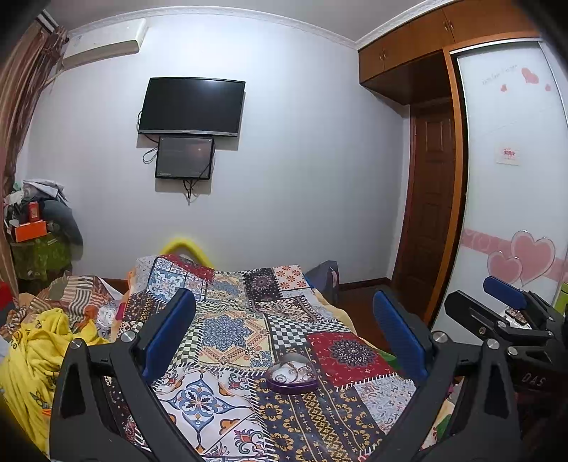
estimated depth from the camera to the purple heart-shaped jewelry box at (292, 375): 0.36 metres
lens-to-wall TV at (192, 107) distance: 1.22 metres
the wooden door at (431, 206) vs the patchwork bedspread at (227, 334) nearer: The patchwork bedspread
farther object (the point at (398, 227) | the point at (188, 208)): The point at (398, 227)
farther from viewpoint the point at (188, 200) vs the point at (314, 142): The point at (314, 142)
